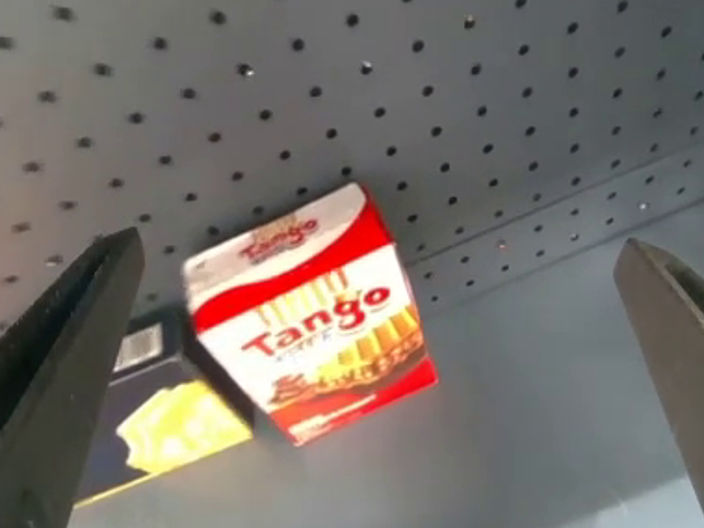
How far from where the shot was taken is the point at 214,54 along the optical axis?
24.5 centimetres

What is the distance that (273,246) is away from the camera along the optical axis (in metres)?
0.29

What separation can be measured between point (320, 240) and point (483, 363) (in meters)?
0.15

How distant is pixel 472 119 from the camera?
30.9cm

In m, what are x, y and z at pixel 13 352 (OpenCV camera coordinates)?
(-0.051, 0.013, 0.089)

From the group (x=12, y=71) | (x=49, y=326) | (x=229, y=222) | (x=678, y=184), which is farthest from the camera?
(x=678, y=184)

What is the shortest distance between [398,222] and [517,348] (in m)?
0.12

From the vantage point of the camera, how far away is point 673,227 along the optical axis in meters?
0.40

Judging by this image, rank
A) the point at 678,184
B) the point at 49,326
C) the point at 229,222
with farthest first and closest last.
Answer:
1. the point at 678,184
2. the point at 229,222
3. the point at 49,326

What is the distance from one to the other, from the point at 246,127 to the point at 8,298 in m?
0.15

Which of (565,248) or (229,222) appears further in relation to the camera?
(565,248)

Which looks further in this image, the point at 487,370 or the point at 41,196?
the point at 487,370

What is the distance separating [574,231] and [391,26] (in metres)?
0.20

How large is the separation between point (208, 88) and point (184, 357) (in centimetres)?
14.6

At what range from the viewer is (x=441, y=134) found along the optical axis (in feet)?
1.02

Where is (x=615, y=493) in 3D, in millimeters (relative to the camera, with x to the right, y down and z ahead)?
(137, 119, 315)

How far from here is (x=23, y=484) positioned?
7.8 cm

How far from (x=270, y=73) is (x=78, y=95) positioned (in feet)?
0.25

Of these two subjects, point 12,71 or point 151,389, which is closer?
point 12,71

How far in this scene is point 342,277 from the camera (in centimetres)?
28.0

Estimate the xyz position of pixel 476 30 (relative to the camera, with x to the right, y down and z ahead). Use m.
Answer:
(0.055, -0.103, 0.274)

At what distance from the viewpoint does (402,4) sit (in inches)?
10.03

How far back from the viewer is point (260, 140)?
28.1 cm
